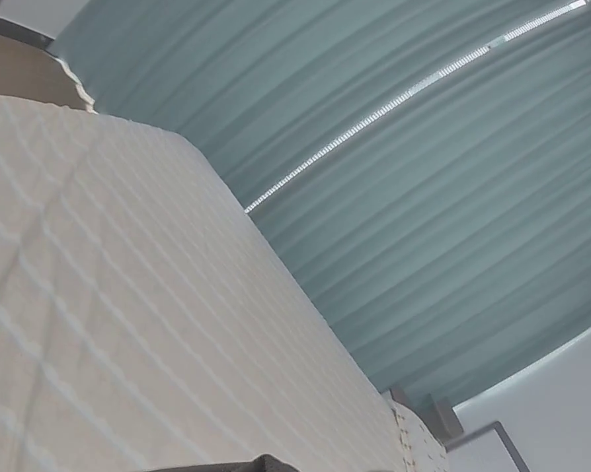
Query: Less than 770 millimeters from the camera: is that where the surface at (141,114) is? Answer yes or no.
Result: No.
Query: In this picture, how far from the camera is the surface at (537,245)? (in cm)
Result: About 166 centimeters.
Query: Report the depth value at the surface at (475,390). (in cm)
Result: About 182 centimeters.
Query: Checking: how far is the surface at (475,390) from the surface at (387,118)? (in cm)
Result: About 165 centimeters.
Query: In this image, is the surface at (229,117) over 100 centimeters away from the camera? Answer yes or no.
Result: Yes.
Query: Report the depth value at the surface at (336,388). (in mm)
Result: About 1034 millimeters.
